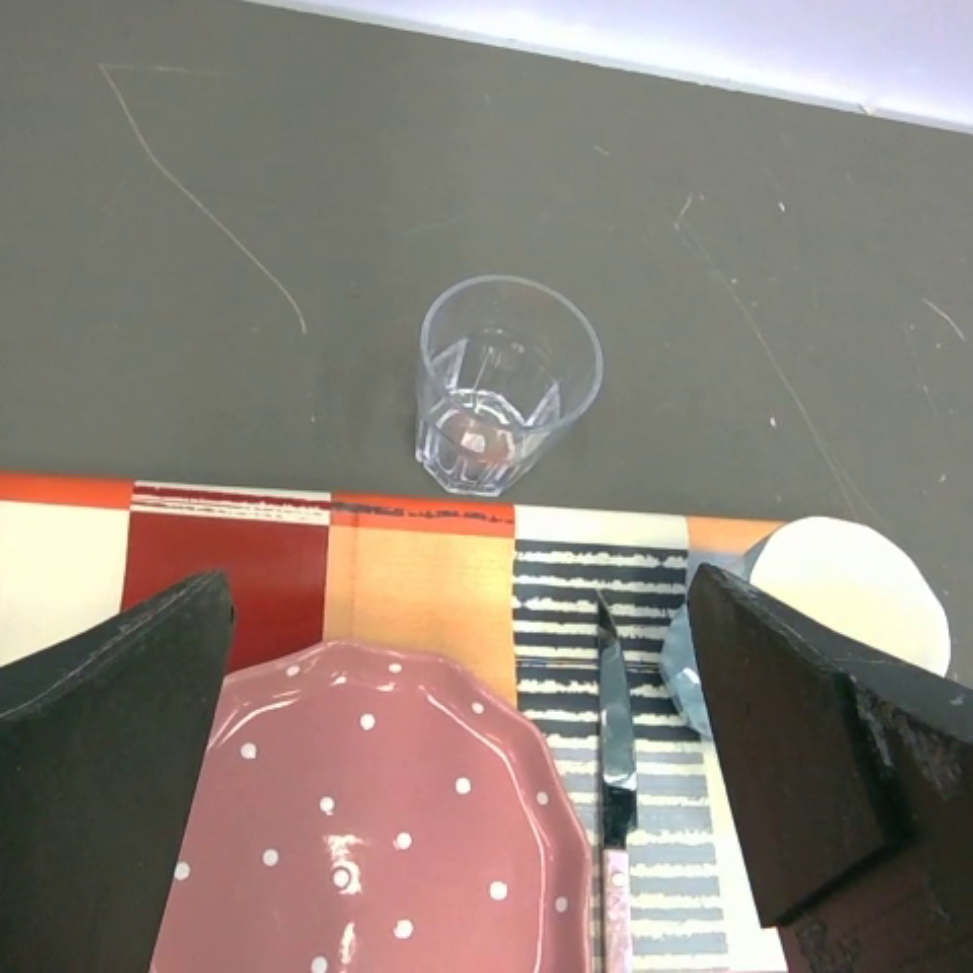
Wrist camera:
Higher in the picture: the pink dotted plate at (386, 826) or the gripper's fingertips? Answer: the gripper's fingertips
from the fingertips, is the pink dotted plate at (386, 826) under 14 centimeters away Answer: no
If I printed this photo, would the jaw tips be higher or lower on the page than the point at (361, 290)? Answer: lower
